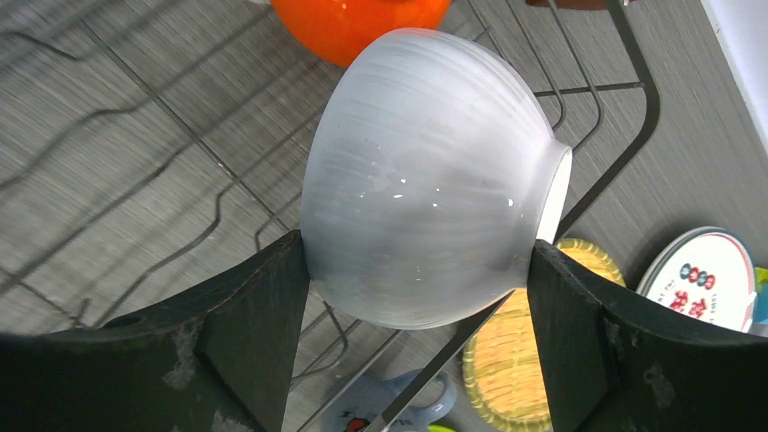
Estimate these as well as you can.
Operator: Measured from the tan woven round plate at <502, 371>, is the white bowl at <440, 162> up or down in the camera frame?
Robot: up
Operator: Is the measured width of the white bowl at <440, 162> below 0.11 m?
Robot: yes
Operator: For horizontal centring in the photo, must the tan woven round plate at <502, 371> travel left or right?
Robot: left
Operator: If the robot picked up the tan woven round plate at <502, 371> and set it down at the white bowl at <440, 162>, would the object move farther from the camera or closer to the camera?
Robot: closer
